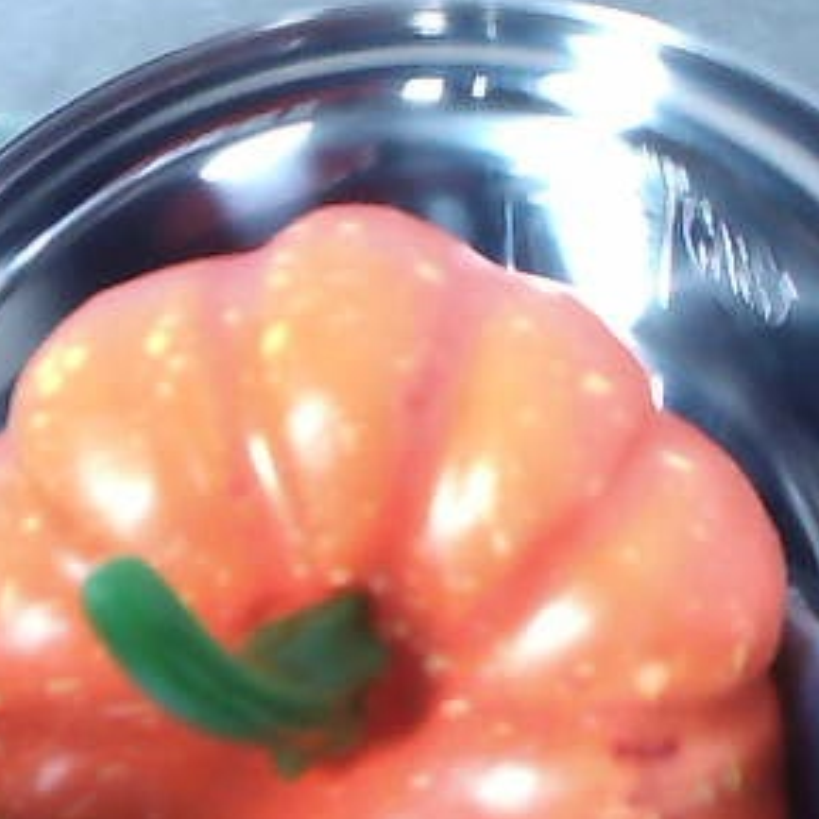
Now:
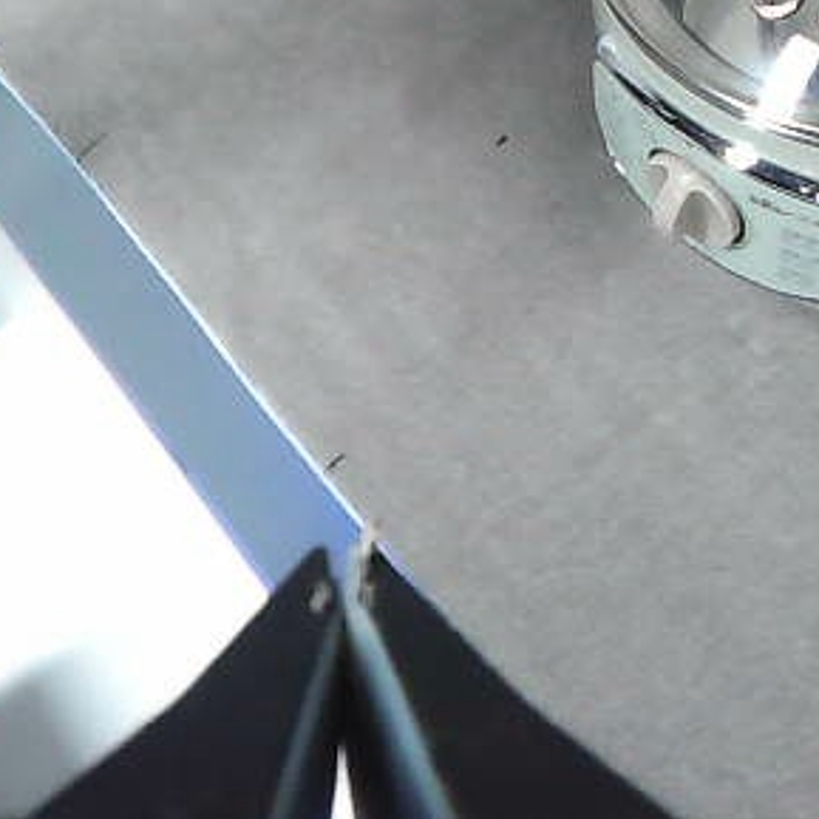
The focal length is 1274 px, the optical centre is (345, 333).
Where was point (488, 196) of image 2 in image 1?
out of view
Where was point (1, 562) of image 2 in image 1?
out of view
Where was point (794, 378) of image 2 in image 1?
out of view
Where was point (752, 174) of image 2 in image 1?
out of view
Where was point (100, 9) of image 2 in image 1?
out of view
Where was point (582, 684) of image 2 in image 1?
out of view
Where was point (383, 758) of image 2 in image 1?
on the gripper
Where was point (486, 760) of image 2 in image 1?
on the gripper
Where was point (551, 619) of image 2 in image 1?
out of view
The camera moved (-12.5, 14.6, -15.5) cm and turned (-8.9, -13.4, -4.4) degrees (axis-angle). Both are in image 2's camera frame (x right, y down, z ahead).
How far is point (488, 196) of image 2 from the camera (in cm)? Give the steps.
Match in image 1: out of view, so can't triangulate
Depth by eye ≈ 54.4 cm
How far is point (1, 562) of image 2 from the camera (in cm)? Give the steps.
Match in image 1: out of view, so can't triangulate
Depth by eye ≈ 54.9 cm
